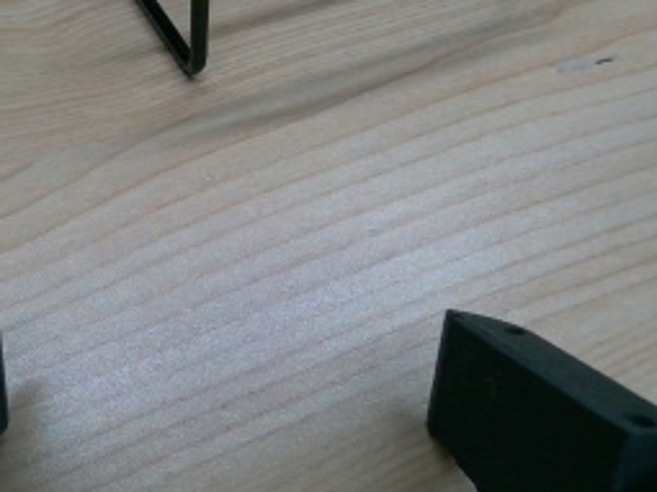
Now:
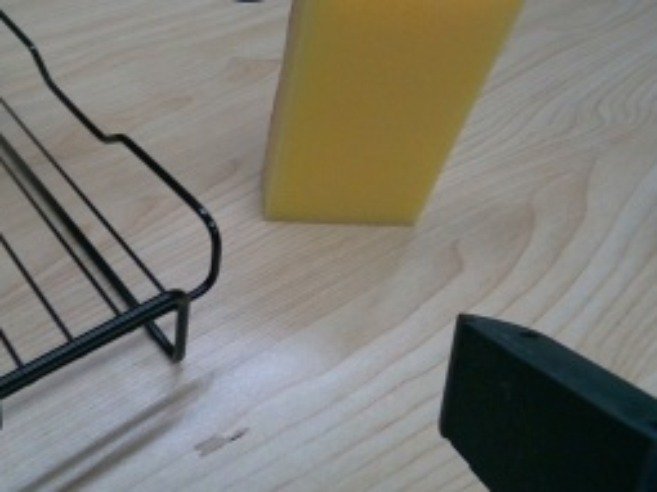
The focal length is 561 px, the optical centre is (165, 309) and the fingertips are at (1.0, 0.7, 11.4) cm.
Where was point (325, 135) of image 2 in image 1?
out of view
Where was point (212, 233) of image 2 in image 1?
out of view
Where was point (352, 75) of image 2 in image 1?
out of view
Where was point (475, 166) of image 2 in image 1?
out of view
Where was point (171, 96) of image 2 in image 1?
out of view
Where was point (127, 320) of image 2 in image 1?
out of view
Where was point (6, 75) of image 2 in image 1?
out of view
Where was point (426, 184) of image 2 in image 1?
out of view
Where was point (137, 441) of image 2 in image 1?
[472, 51]
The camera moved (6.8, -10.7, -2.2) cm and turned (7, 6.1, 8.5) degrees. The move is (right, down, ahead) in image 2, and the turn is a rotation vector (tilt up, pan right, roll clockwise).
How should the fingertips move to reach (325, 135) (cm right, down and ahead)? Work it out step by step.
In image 1: out of view, so can't triangulate
Depth by eye ≈ 21.5 cm
Right of the camera = (x - centre x) · depth / focal length = (325 - 165) · 21.5 / 561 = 6.1 cm
Down from the camera = (y - centre y) · depth / focal length = (135 - 309) · 21.5 / 561 = -6.7 cm
Offset = (right, down, depth) - fingertips = (6.1, -6.7, 21.5) - (1.0, 0.7, 11.4) = (5.1, -7.4, 10.1) cm
Between the fingers? no
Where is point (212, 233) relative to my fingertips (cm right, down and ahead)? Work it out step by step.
In image 1: out of view, so can't triangulate
Depth by eye ≈ 17.3 cm
Right of the camera = (x - centre x) · depth / focal length = (212 - 165) · 17.3 / 561 = 1.4 cm
Down from the camera = (y - centre y) · depth / focal length = (233 - 309) · 17.3 / 561 = -2.3 cm
Offset = (right, down, depth) - fingertips = (1.4, -2.3, 17.3) - (1.0, 0.7, 11.4) = (0.4, -3.0, 5.9) cm
Between the fingers? no
